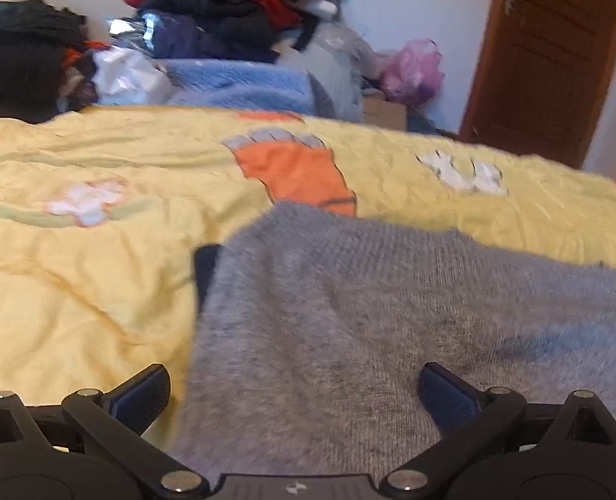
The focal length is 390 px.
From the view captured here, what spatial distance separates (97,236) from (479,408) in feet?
0.714

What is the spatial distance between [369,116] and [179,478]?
5.593ft

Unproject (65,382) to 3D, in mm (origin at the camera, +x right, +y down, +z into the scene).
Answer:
(-103, 55, 134)

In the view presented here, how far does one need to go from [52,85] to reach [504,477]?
0.647 m

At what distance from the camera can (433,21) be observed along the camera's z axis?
5.569 feet

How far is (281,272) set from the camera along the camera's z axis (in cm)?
18.8

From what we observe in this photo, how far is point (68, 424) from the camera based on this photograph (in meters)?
0.074

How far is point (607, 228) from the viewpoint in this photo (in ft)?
1.071

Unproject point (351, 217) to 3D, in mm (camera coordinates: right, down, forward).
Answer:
(28, -21, 247)

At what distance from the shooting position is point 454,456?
0.064 meters

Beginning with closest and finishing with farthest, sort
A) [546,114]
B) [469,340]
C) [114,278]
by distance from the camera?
1. [469,340]
2. [114,278]
3. [546,114]

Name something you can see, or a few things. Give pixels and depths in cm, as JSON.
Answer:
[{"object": "grey knit sweater", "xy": [403, 314], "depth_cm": 17.9}, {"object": "dark scrap", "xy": [206, 268], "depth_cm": 19.4}, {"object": "yellow quilt", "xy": [17, 293], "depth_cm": 16.3}]

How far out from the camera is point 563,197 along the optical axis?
367 mm

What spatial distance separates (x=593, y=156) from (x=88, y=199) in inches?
103.72

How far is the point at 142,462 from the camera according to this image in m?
0.060

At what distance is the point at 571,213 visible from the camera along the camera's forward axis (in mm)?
335

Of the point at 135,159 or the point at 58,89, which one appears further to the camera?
the point at 58,89

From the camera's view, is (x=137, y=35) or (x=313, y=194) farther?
(x=137, y=35)
